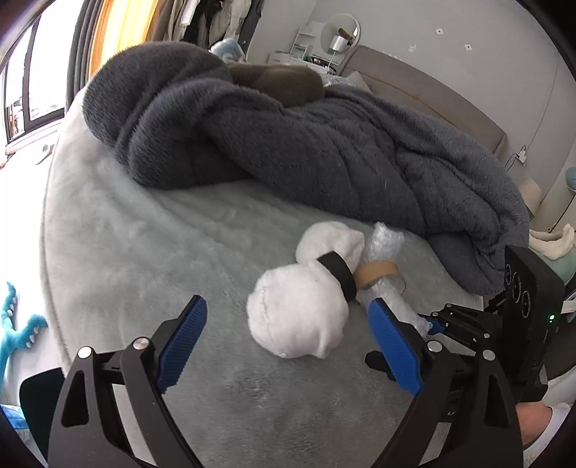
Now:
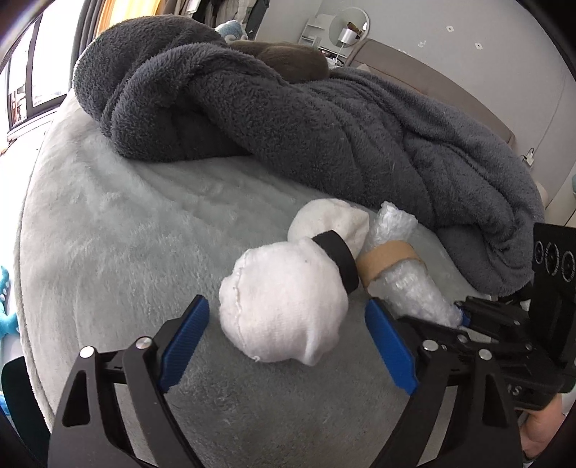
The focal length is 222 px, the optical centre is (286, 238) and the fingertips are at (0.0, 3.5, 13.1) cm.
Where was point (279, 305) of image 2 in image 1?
[299, 315]
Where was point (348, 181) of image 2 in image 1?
[345, 200]
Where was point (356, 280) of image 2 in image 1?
[355, 291]
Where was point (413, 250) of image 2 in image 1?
[396, 268]
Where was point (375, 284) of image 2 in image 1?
[367, 291]
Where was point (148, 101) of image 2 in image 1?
[165, 136]
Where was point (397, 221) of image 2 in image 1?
[388, 239]
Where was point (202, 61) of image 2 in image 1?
[213, 99]
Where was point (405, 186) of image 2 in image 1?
[397, 201]
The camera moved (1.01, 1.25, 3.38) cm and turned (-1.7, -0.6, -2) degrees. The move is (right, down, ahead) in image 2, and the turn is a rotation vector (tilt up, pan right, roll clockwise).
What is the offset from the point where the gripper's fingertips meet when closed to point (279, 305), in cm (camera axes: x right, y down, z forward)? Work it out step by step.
Match in image 1: (299, 315)
Lens distortion: small
Without the rotation = (299, 315) rotated by (1.7, 0.6, 2) degrees = (299, 308)
Parallax in x = 299 − 279 = 20 px
Pixels from centre = 299 − 286 = 13 px
Depth = (focal length × move right − pixels from centre × move ahead) / parallax = (222 × 1.01 − 13 × 3.38) / 20 = (224.22 − 43.94) / 20 = 180.28 / 20 = 9.0 cm
Right of the camera = (x − centre x) × depth / focal length = (279 − 286) × 9.0 / 222 = -0.3 cm
Down from the camera = (y − centre y) × depth / focal length = (305 − 238) × 9.0 / 222 = 2.7 cm
Offset = (right, down, depth) − fingertips = (-0.3, 2.7, 9.0) − (0.0, 3.5, 13.1) = (-0.3, -0.8, -4.1) cm
Is that point where the fingertips would close? maybe
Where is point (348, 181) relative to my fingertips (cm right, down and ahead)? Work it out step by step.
Match in image 1: (345, 200)
Lens distortion: too large to triangulate
Estimated depth ≈ 25.5 cm
Right of the camera ≈ 7.5 cm
Down from the camera ≈ -6.9 cm
Offset = (right, down, depth) − fingertips = (7.5, -6.9, 25.5) − (0.0, 3.5, 13.1) = (7.5, -10.4, 12.4) cm
Is that point where the fingertips would close? no
